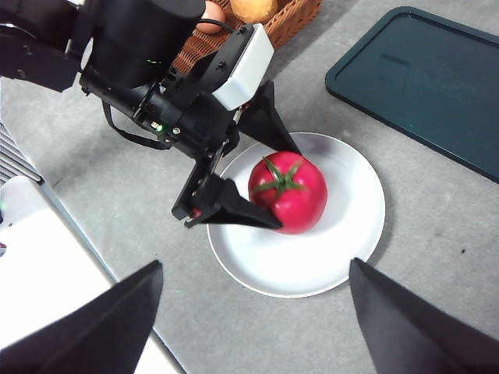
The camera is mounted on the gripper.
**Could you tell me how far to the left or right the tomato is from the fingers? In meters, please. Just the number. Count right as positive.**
0.028

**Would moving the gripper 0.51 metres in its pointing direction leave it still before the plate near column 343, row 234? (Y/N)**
N

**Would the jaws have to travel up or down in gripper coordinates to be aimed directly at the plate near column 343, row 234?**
down

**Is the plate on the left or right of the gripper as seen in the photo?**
right

